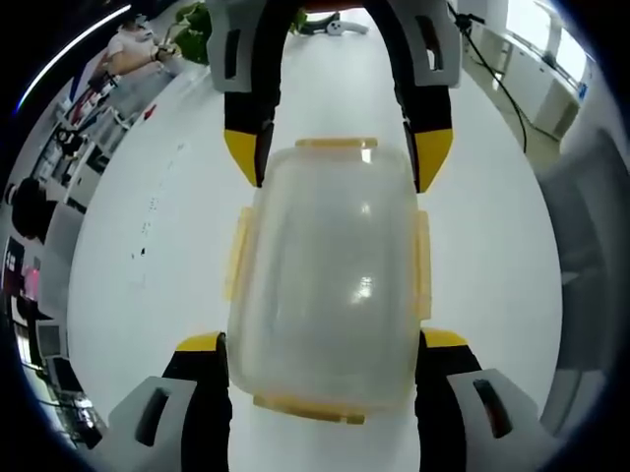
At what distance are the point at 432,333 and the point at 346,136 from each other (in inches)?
9.11

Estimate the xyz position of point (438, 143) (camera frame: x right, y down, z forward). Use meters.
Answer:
(0.064, -0.051, 0.091)

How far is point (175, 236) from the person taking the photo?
0.742 feet

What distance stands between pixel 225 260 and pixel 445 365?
206mm

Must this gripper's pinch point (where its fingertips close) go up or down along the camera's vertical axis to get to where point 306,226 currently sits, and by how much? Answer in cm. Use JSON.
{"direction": "up", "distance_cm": 5.9}

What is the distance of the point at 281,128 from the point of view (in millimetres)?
262

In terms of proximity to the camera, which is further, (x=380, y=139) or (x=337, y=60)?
(x=337, y=60)

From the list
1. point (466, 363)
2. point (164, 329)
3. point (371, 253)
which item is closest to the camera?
point (466, 363)

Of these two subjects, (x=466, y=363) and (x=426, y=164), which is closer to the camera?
(x=466, y=363)

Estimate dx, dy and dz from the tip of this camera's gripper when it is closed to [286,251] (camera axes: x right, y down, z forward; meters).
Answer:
(-0.024, -0.039, 0.043)

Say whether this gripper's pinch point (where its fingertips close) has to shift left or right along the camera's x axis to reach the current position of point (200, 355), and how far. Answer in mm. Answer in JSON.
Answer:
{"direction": "left", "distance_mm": 51}

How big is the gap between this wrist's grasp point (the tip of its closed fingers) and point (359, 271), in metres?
0.05

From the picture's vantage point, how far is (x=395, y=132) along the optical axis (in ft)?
0.75

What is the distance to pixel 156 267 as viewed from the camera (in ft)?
0.71

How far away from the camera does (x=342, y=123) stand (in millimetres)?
247

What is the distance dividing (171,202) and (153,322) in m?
0.17

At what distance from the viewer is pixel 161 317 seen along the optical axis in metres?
0.19

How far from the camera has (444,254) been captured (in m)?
0.17

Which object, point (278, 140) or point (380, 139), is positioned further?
point (278, 140)

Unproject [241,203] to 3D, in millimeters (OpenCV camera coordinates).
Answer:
(-88, -39, 224)

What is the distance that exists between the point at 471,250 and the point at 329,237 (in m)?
0.14

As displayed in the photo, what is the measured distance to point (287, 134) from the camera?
25.5cm

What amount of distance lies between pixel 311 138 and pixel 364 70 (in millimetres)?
231

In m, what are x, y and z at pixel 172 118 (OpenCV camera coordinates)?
(-0.388, -0.314, 0.382)

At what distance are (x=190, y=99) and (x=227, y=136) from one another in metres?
0.54

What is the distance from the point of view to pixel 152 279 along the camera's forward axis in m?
0.21

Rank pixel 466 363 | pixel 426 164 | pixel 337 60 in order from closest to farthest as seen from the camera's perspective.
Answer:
1. pixel 466 363
2. pixel 426 164
3. pixel 337 60
